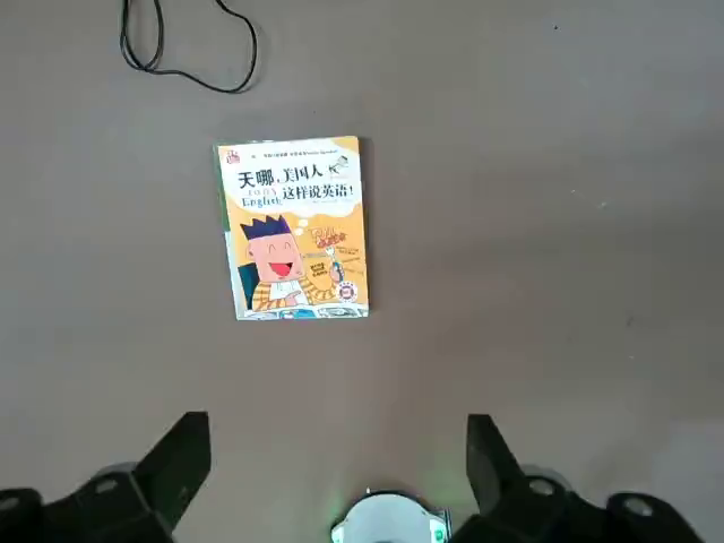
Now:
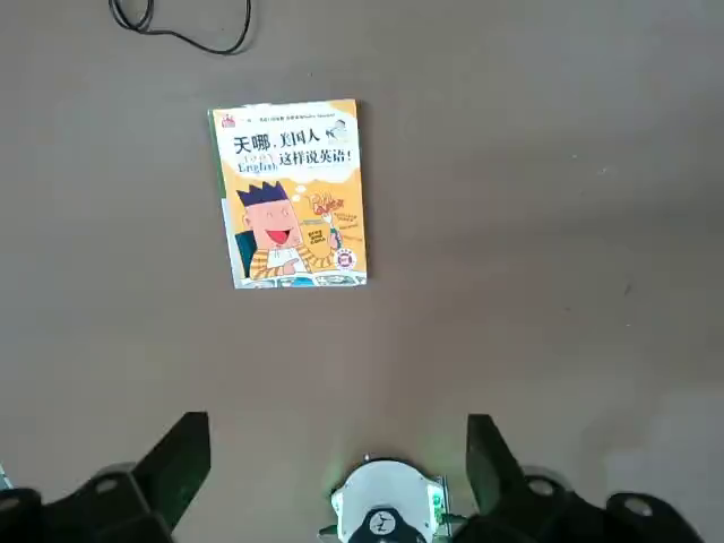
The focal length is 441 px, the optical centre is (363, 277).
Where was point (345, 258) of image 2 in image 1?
[347, 290]
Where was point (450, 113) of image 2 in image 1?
[451, 150]
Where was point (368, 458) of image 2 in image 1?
[369, 492]
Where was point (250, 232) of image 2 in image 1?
[253, 264]
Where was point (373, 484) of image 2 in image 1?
[375, 519]
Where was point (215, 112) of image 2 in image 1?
[220, 148]
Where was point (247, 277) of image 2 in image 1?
[249, 309]
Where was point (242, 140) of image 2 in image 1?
[246, 175]
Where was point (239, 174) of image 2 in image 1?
[242, 208]
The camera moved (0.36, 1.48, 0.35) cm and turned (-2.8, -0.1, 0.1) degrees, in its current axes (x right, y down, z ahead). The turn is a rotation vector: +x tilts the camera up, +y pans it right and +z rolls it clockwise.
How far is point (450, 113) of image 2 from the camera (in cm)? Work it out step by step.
Same point in image 1: (451, 150)
Lens distortion: small
With the camera's turn undone = (451, 150) rotated by (2.8, 0.1, -0.1) degrees = (453, 126)
Shift in y = 126 - 113 = 13 px
Pixels from centre = 126 - 277 = -151 px
Depth = (focal length × move down - pixels from centre × move ahead) / shift = (441 × 1.48 - (-151) × 0.35) / 13 = (652.68 - (-52.85)) / 13 = 705.53 / 13 = 54.3 cm
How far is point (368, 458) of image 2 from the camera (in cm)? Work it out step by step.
Same point in image 1: (369, 492)
Lens distortion: small
With the camera's turn undone = (369, 492) rotated by (2.8, 0.1, -0.1) degrees = (370, 466)
Shift in y = 466 - 458 = 8 px, too small to triangulate
Depth ≈ 73.9 cm
